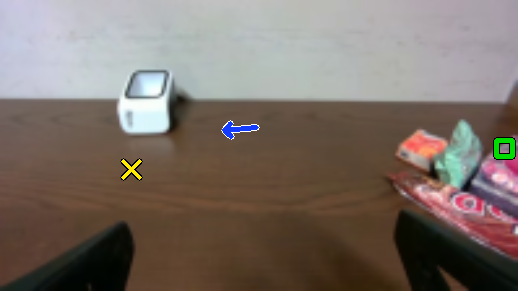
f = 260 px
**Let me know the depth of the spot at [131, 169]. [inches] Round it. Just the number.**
16

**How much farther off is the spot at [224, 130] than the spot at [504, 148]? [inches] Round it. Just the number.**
6

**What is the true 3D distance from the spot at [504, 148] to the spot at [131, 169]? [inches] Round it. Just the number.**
20

